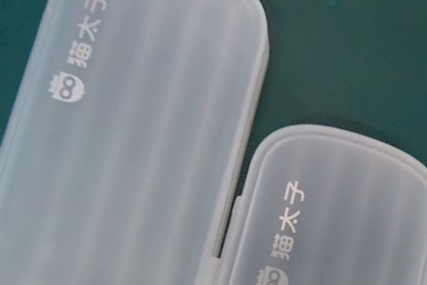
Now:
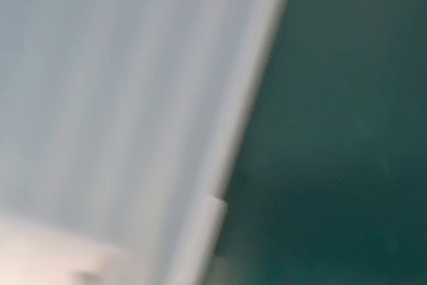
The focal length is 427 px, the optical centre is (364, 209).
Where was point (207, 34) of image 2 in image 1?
[204, 135]
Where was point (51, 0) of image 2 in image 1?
[88, 123]
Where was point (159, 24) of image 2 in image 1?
[168, 131]
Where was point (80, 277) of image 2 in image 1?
out of view
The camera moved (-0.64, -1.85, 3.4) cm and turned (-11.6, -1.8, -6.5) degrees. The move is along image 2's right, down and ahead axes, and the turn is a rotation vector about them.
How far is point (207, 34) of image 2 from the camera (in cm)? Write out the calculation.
In image 1: (204, 135)
Lens distortion: small, but non-square pixels can throw off triangulation
Estimated depth ~ 11.7 cm
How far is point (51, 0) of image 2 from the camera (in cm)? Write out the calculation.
In image 1: (88, 123)
Lens distortion: small, but non-square pixels can throw off triangulation
Estimated depth ~ 11.3 cm
